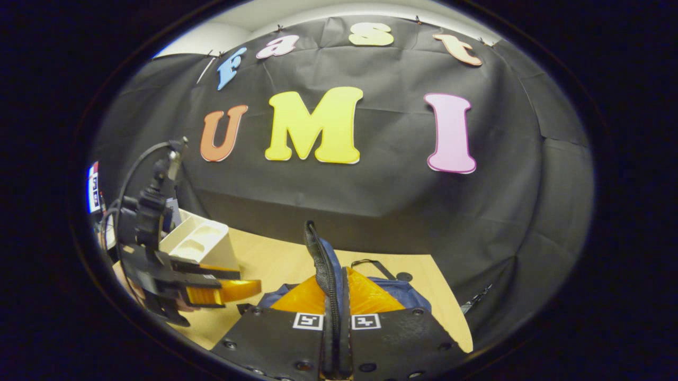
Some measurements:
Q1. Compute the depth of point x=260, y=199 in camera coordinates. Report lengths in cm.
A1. 64.9

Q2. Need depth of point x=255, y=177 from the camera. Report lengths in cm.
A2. 63.9

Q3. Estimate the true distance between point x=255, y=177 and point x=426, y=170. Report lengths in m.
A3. 0.629

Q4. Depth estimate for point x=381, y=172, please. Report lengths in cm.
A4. 53.8

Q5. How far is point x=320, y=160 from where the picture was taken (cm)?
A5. 57.2

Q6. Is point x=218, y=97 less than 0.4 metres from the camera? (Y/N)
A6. N

